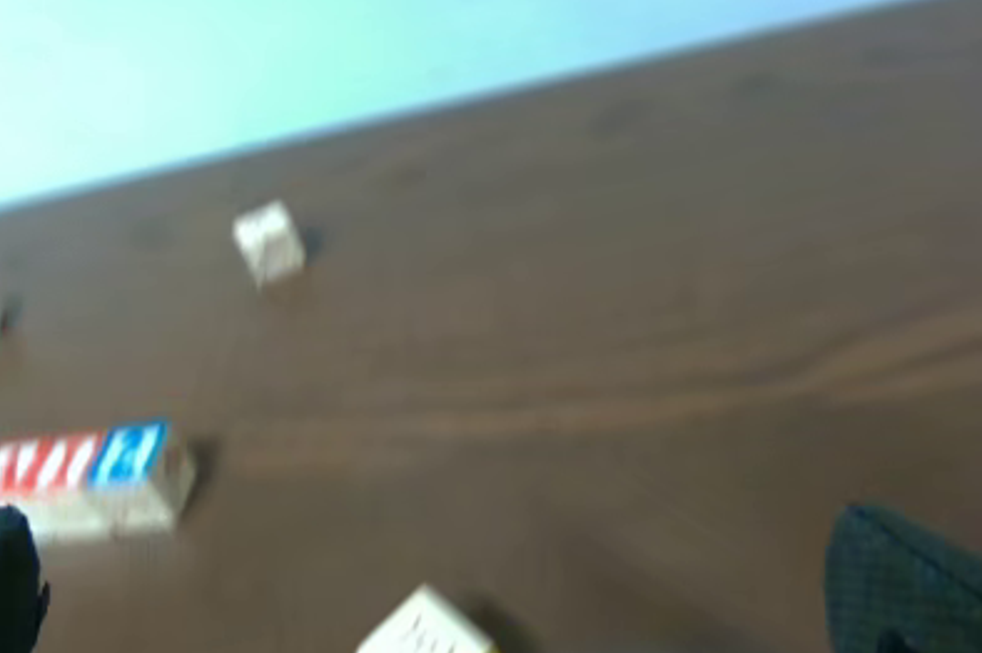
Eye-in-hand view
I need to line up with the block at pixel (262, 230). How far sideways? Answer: Close to 0.091 metres left.
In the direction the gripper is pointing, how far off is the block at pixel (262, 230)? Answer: Close to 0.355 metres.
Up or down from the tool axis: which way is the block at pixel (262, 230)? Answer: It's down.
